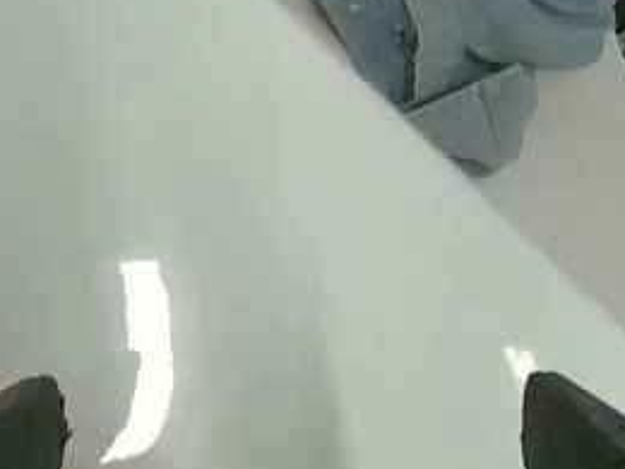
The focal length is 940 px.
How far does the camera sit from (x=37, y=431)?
132 mm

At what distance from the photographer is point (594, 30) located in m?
0.78

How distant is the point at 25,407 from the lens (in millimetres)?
128

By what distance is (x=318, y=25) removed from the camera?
2.438 feet

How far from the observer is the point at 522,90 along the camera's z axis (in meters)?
0.73

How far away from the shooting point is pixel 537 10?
75.5 cm

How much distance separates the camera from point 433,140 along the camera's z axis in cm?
70.8

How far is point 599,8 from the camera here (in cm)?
78.2

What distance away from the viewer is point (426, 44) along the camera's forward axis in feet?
2.30
